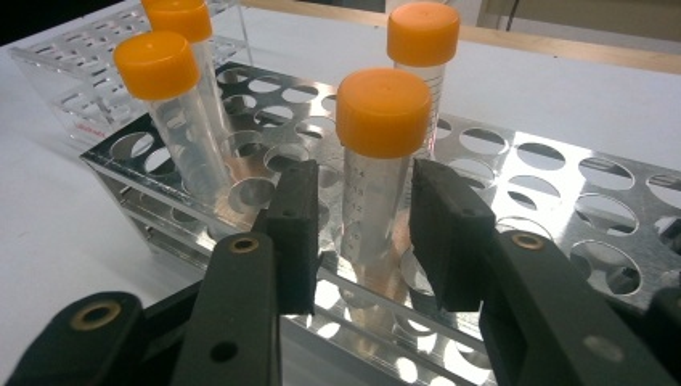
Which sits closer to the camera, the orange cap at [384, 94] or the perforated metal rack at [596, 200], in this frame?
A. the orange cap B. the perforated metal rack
A
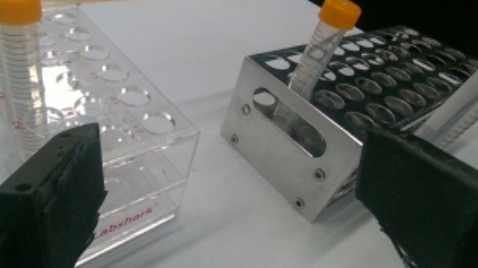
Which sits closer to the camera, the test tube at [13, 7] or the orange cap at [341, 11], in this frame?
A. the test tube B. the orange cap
A
